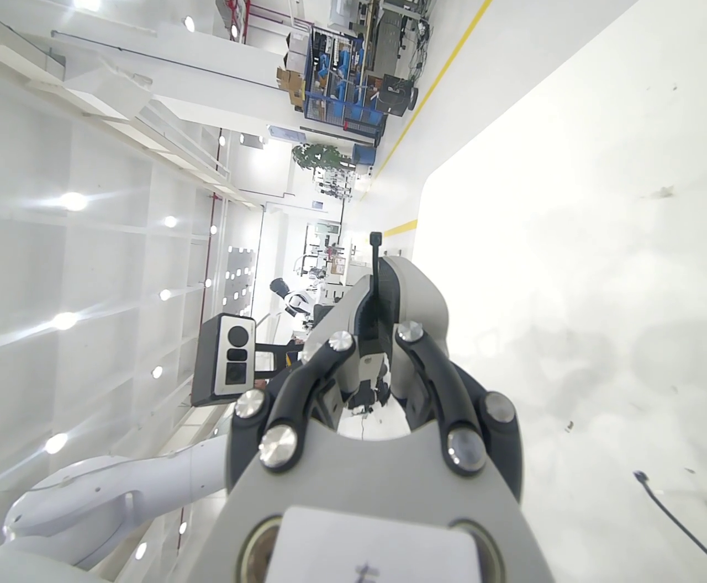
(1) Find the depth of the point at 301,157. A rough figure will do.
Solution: ~5.3 m
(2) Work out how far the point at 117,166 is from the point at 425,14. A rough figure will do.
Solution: ~5.5 m
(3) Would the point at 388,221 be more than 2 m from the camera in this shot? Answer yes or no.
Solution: yes
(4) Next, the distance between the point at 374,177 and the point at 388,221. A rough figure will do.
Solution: ~1.7 m
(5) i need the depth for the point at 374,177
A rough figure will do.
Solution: ~4.7 m
